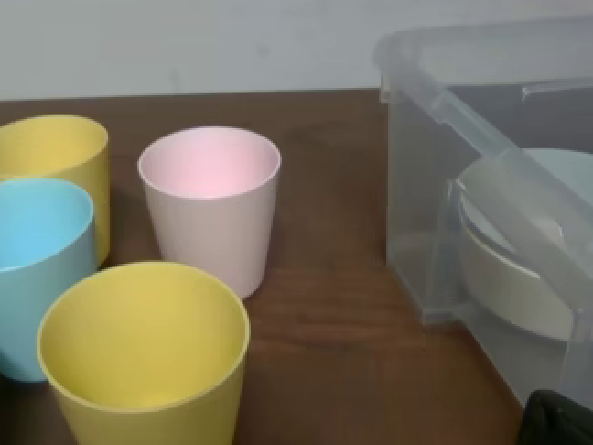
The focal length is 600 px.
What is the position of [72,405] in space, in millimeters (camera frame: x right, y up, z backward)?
(-73, -60, -186)

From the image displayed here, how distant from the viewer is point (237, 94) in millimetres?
588

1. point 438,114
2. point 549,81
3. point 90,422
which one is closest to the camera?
point 90,422

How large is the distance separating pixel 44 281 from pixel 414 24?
441 mm

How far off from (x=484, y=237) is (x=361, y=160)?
0.216m

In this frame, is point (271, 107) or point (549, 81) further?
point (271, 107)

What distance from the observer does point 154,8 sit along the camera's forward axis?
0.532m

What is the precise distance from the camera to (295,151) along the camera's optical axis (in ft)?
1.629

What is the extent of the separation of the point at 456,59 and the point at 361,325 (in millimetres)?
155

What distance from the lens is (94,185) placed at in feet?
1.092

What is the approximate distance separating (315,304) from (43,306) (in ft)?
0.506

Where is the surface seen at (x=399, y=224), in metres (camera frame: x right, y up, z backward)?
(0.058, -0.001, -0.352)

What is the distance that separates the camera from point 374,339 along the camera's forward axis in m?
0.328

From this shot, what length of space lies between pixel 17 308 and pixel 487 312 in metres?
0.231

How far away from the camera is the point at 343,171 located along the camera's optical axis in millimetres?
474

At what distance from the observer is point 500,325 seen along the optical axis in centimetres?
30.7

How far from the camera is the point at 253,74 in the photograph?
0.580 meters

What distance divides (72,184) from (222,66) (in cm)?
30.9

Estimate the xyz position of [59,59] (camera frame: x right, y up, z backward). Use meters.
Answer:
(-0.229, 0.157, -0.547)

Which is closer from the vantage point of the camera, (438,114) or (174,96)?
(438,114)

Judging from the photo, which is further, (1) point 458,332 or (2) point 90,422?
(1) point 458,332

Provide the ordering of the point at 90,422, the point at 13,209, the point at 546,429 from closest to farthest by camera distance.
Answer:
1. the point at 546,429
2. the point at 90,422
3. the point at 13,209

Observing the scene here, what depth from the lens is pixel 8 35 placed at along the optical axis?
20.76 inches
